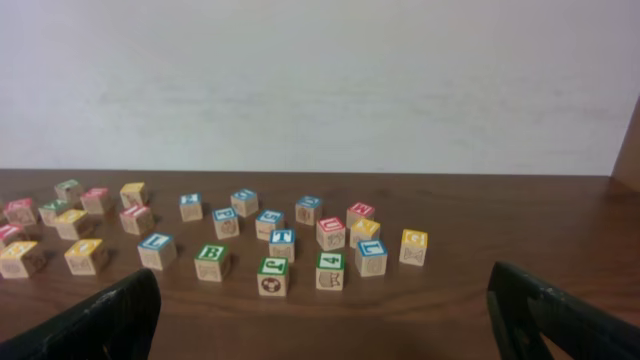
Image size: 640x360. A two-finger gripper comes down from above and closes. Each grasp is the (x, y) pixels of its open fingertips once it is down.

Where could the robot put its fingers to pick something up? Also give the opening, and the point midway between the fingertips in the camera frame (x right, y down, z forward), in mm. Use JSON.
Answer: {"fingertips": [[56, 280], [115, 246]], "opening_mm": 70, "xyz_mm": [-279, 103, 393]}

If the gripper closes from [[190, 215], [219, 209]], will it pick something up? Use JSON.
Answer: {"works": false, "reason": "finger_hits_object"}

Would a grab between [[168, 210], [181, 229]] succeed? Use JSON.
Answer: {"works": false, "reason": "slips"}

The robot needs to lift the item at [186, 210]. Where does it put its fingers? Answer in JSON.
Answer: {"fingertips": [[174, 216], [209, 210]]}

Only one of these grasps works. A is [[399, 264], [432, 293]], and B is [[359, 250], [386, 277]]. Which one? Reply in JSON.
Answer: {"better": "B", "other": "misses"}

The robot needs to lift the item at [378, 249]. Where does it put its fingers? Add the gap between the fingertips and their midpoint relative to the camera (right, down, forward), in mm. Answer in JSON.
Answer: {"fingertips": [[348, 265], [391, 262]], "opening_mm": 54, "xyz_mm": [65, 104, 394]}

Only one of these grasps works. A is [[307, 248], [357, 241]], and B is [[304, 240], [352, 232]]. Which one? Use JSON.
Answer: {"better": "B", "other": "blocked"}

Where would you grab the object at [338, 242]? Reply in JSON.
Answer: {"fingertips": [[311, 243], [348, 235]]}

